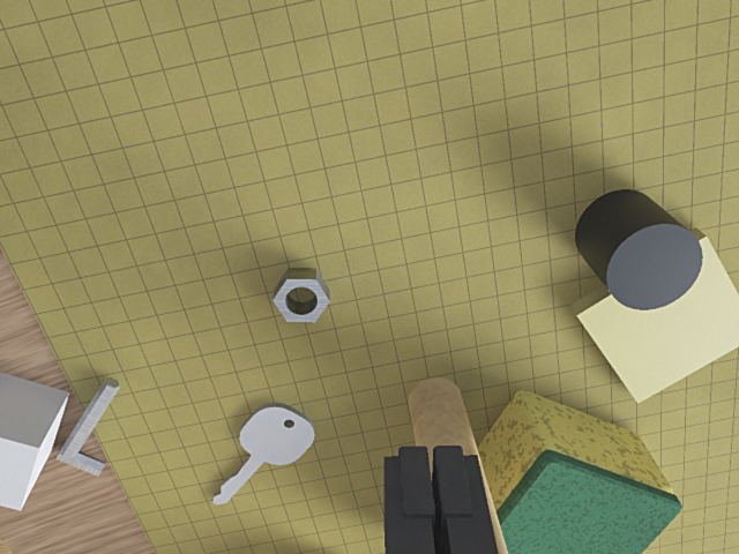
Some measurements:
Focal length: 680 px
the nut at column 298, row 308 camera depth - 22.7cm.
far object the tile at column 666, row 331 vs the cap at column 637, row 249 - The tile.
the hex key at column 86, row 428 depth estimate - 24.4cm.
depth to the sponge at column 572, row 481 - 22.4cm.
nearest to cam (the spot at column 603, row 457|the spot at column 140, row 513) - The spot at column 603, row 457.
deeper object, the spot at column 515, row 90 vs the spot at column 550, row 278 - The spot at column 550, row 278.
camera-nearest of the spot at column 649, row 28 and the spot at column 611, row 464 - The spot at column 649, row 28.
